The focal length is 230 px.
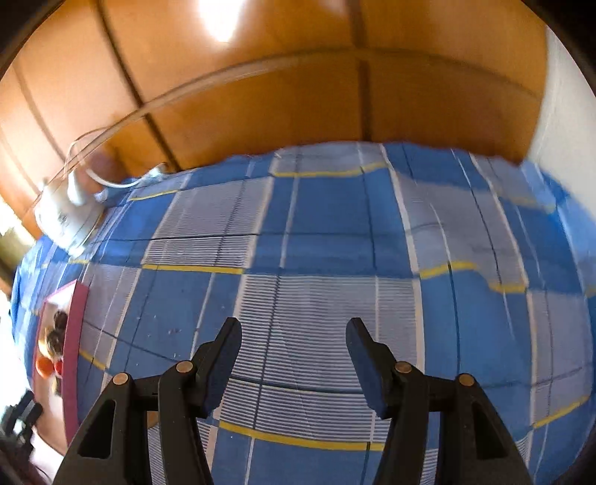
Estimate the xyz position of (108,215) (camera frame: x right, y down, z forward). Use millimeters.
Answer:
(-426, -105, 391)

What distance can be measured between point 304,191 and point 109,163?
50.1 cm

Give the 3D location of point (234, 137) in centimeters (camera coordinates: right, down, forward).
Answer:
(-10.4, -21.9, 35.6)

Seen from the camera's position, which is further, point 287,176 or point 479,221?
point 287,176

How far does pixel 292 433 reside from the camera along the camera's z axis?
143 millimetres

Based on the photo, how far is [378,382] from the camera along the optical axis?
0.07 metres

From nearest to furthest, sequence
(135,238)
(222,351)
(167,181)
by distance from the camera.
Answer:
(222,351) < (135,238) < (167,181)

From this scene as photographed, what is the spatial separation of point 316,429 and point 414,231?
203 mm

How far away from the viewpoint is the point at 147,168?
1.356 feet

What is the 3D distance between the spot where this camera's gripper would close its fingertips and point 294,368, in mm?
71

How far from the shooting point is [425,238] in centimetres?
19.8

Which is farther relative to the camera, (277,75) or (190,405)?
(277,75)

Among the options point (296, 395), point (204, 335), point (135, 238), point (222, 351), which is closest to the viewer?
point (222, 351)

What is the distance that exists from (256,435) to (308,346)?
0.297 feet

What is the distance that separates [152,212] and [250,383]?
1.068 ft

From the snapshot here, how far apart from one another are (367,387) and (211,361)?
0.06 metres

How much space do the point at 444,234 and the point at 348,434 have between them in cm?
19.5

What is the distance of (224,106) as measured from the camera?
0.30 m

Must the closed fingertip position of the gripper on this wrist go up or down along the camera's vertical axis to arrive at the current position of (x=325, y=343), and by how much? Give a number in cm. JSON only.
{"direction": "down", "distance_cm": 3.3}

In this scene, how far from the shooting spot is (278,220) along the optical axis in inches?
10.46

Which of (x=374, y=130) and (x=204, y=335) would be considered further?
(x=374, y=130)

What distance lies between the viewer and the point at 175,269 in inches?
10.18

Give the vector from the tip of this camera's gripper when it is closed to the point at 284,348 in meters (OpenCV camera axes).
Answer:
(-0.009, 0.038, 0.057)

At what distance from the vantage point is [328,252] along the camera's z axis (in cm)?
23.0

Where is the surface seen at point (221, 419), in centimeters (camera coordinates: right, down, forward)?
(-6.3, 13.8, 15.7)

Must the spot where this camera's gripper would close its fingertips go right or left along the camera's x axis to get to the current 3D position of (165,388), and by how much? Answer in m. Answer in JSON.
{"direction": "left", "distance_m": 0.043}

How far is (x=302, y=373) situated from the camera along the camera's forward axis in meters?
0.17
